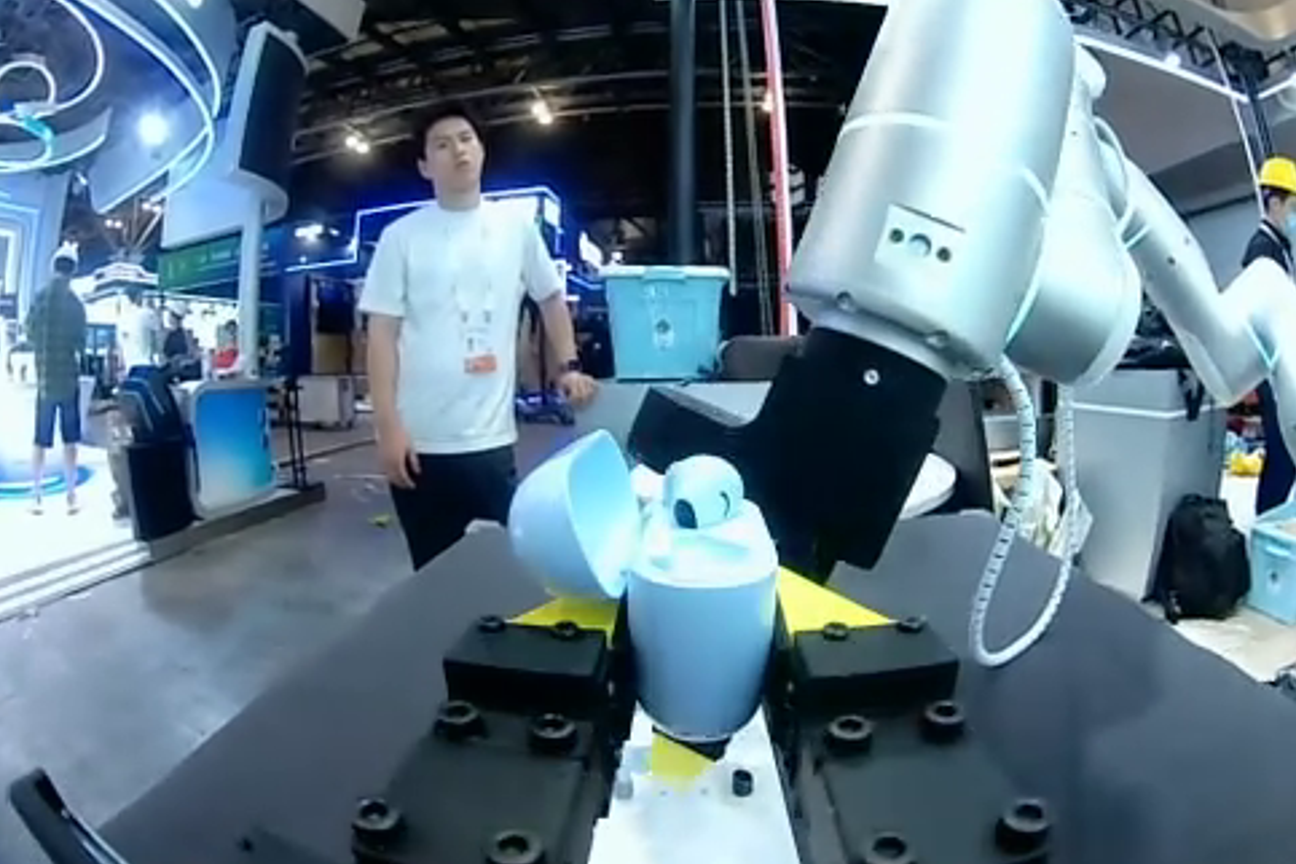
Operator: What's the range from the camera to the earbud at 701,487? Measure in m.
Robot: 0.096 m
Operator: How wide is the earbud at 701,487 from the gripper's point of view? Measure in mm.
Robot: 14 mm
